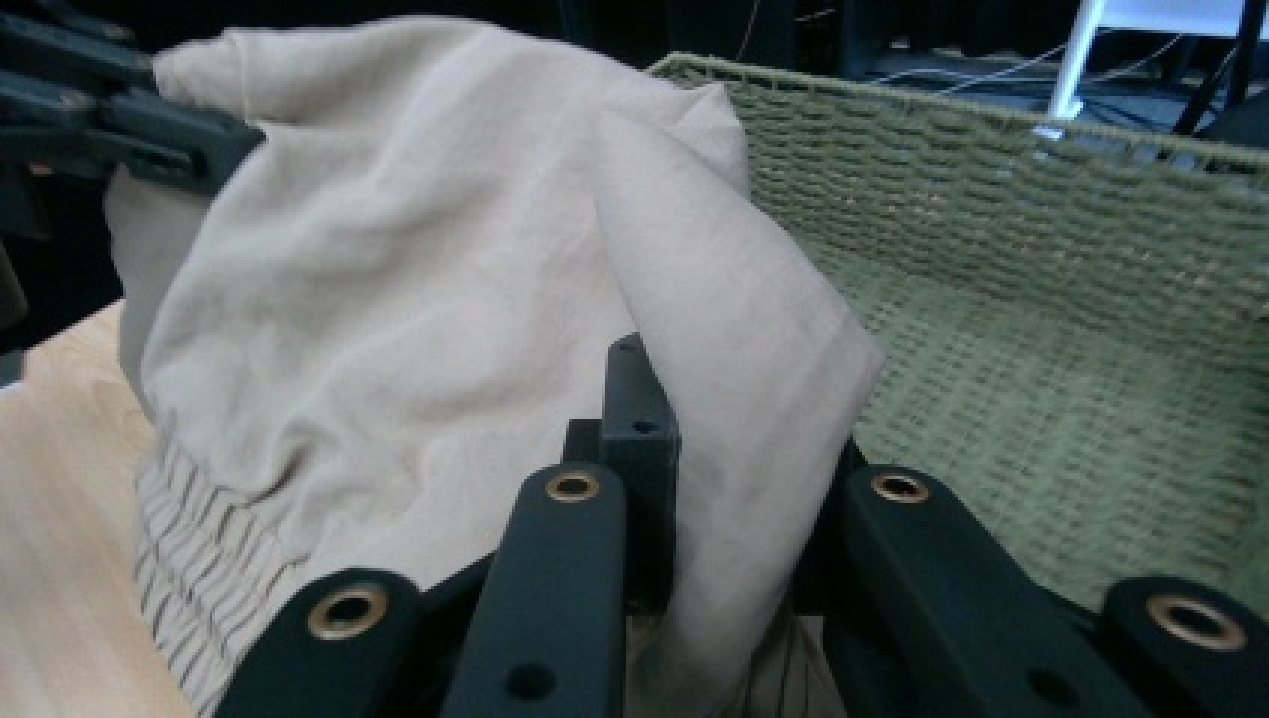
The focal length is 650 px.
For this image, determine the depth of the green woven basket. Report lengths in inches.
Approx. 14.4 inches.

